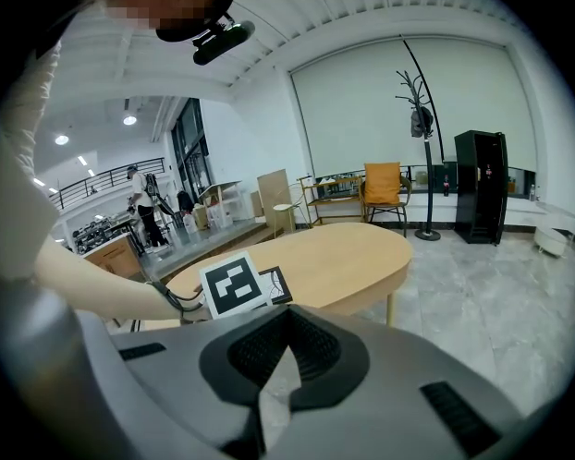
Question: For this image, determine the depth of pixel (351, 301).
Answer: 0.30 m.

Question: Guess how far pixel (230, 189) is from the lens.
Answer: 2.85 m.

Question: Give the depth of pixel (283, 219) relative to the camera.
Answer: 2.40 m.

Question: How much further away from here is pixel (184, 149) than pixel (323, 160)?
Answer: 2.34 m.

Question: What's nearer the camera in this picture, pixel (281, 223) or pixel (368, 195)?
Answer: Pixel (368, 195).

